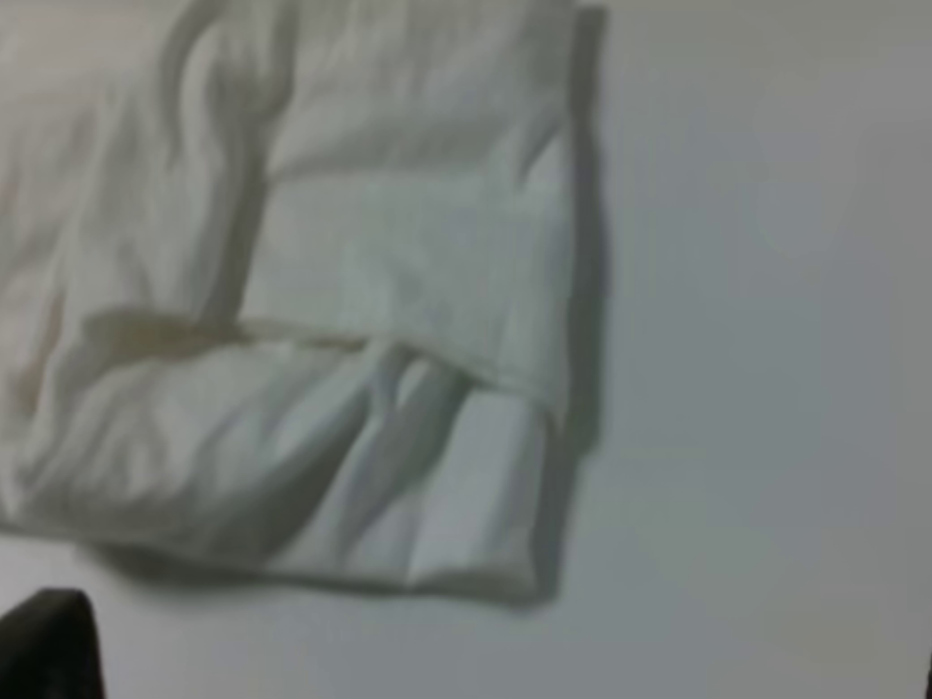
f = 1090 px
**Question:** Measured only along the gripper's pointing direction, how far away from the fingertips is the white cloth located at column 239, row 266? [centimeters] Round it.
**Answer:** 28cm

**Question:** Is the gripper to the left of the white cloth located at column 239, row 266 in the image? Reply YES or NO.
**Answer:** NO

